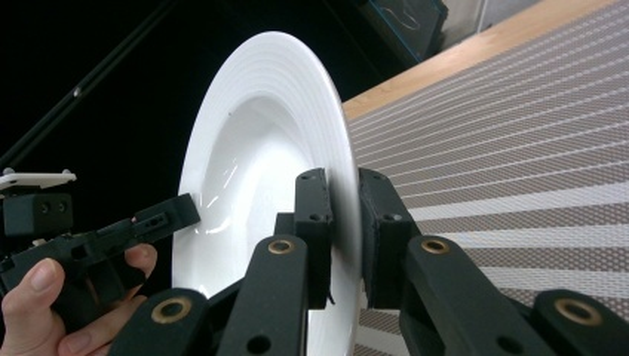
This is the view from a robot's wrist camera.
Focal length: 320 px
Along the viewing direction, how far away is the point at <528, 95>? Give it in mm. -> 227
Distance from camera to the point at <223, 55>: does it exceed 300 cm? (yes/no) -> no
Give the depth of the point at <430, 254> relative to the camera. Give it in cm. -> 6.6
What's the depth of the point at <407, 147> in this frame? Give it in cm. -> 29.8
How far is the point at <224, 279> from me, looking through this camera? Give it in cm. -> 22.0
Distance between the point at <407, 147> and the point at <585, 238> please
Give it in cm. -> 16.2
